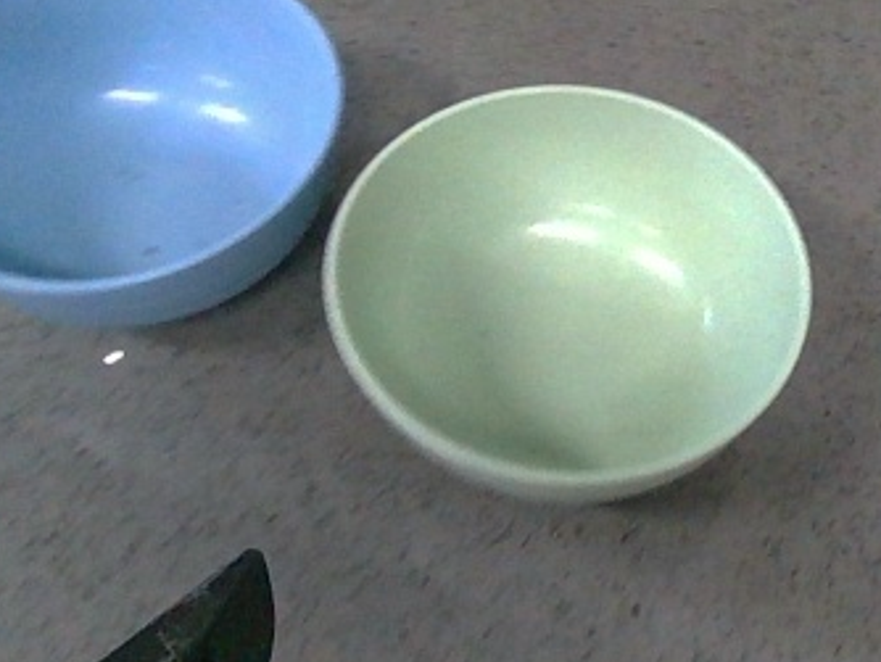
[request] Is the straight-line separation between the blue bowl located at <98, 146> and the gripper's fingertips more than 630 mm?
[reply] No.
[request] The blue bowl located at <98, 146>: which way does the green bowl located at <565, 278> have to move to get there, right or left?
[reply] Left.
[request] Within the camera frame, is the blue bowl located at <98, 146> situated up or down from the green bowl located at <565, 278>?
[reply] Up.
